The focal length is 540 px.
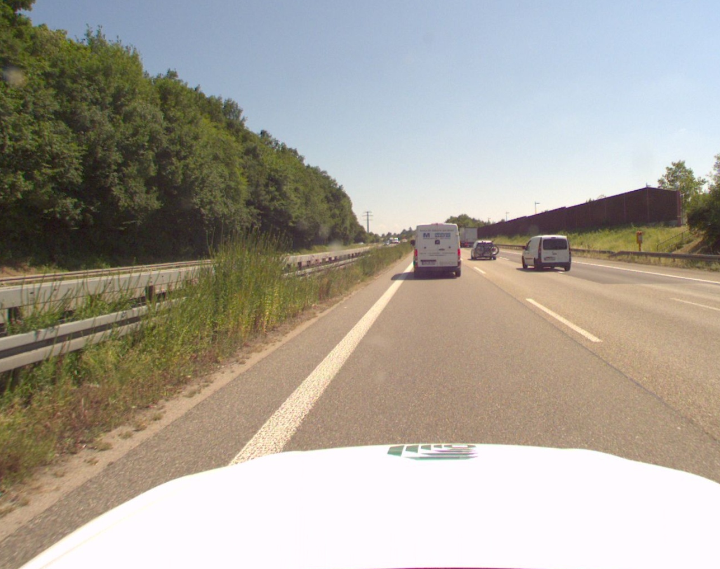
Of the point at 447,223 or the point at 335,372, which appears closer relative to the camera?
the point at 335,372

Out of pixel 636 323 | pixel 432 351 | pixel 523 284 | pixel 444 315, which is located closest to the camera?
pixel 432 351

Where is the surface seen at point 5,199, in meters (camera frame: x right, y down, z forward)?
(-19.82, -4.92, 33.27)

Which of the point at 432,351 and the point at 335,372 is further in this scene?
the point at 432,351

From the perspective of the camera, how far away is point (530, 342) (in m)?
8.07

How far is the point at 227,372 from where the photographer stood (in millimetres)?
7126

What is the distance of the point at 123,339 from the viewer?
264 inches

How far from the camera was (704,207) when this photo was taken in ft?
97.7

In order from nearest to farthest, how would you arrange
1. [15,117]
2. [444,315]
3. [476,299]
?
[444,315] → [476,299] → [15,117]

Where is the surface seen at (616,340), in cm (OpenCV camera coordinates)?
(393, 84, 790)

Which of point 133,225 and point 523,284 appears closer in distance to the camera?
point 523,284

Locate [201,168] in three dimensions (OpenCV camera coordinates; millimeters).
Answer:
(-14433, -10866, 52238)

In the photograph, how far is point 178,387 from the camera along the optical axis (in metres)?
6.30

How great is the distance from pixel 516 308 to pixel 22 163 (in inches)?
1334

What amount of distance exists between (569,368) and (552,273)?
19133mm

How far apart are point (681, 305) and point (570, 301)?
252 centimetres

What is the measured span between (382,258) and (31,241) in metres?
24.2

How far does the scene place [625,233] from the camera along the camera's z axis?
49.0 metres

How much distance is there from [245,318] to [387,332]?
7.68 feet

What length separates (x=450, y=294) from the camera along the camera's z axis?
15511mm

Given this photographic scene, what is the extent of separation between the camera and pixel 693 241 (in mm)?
35591

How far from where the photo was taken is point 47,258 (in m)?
41.1

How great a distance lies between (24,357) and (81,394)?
35.0 inches
